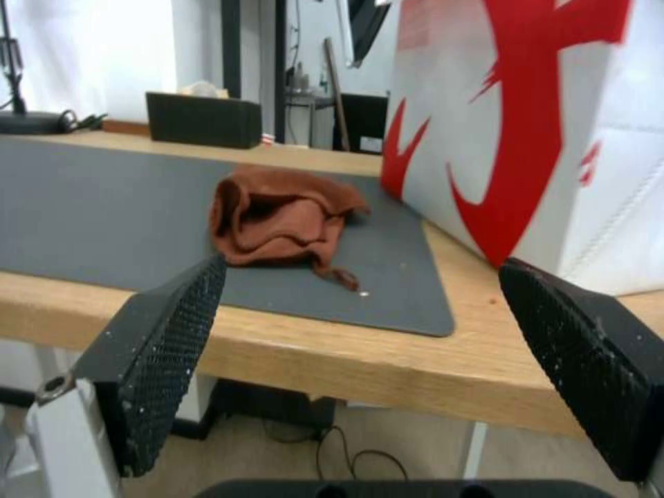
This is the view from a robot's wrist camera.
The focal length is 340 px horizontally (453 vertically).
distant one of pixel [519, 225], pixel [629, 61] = pixel [519, 225]
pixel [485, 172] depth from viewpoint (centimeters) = 33
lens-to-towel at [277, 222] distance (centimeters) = 30
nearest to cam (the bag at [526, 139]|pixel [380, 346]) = pixel [380, 346]
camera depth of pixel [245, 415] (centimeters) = 125
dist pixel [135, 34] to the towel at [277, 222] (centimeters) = 83
